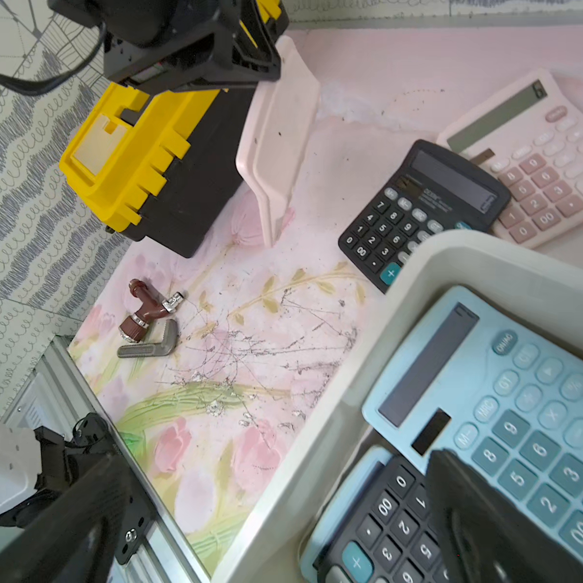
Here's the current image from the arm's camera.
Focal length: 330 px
Sweeping sideways from the photo's centre, which direction gets you to the edge without ever passing the white storage box at (468, 258), left or right?
1: left 2: right
=> 1
To grab the light blue calculator at (543, 434), should the operator jog the gripper to the right or left, as seen in the camera image?
1: right 2: left
=> 1
